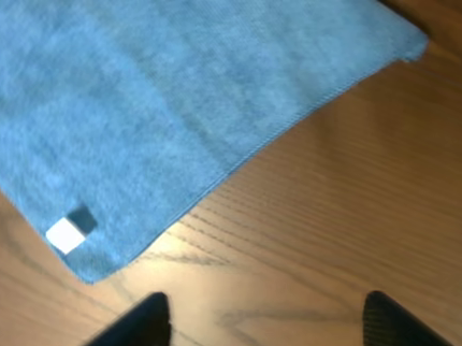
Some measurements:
[request] camera frame: the location of the cloth seen at (106, 101) relative to the small white tag seen at (66, 236), as left/right, up/down, forward/back distances? Report lengths in meters. Count left and up and forward as positive.
[reply] -0.042, 0.093, -0.027
[request] Is the small white tag more than 0.011 m wide? True or false?
[reply] true
